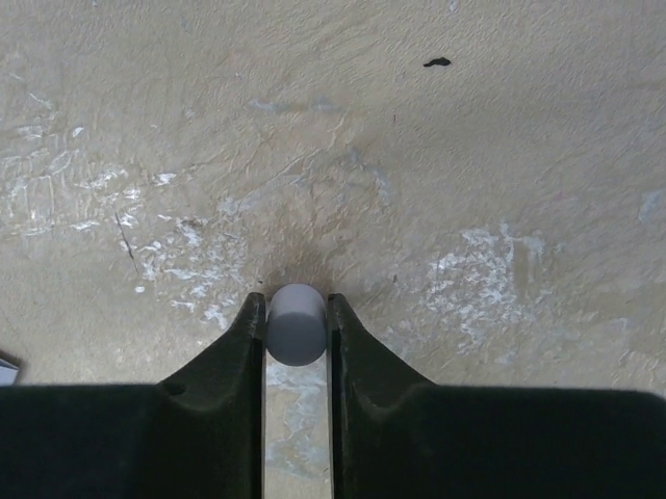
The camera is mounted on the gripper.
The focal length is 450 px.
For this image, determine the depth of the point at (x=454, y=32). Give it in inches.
Roughly 5.2 in.
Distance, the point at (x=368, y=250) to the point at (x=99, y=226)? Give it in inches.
approx 3.5 in
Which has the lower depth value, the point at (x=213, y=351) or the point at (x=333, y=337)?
The point at (x=213, y=351) is closest.
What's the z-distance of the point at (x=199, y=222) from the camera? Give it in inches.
It's about 5.8 in away.
